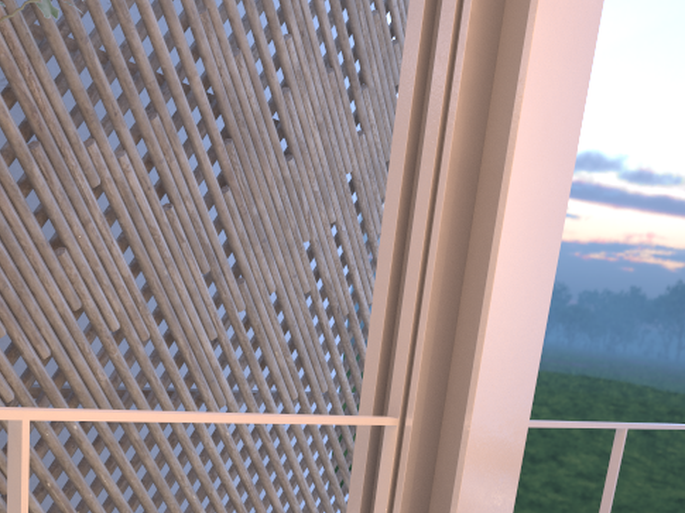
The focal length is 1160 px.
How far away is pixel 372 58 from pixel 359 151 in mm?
265

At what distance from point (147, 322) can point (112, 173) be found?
371mm

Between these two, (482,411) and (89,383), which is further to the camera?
(89,383)

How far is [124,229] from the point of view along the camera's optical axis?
132 inches

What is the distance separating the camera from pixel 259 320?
388cm

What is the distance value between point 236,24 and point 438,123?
7.60 ft

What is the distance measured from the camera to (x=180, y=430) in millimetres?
3558

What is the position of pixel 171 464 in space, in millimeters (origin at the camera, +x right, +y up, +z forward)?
(-505, -554, 3534)

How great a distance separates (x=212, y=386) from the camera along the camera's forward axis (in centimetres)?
370

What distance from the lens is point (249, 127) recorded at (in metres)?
3.80

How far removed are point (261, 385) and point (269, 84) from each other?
32.1 inches

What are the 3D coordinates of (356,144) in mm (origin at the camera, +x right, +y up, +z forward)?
(48, 325, 4336)

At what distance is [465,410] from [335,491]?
2999 mm

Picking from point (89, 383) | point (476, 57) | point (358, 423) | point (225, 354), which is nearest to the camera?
point (358, 423)

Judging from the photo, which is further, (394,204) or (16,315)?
(16,315)

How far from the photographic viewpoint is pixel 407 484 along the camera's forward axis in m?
1.46

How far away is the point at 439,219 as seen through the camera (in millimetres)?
1462

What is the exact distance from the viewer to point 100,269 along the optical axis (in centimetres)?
324

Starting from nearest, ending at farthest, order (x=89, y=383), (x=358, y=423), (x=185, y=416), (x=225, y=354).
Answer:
(x=185, y=416) < (x=358, y=423) < (x=89, y=383) < (x=225, y=354)

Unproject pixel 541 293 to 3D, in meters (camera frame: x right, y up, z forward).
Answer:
(0.24, -0.04, 1.51)

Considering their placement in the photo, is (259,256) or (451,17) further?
(259,256)

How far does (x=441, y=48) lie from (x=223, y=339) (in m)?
2.34

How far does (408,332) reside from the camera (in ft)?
4.82
